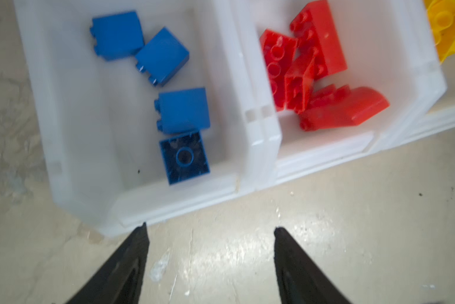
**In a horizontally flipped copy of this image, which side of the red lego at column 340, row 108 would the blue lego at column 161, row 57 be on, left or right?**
right

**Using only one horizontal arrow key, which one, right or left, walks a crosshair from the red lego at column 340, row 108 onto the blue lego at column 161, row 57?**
left

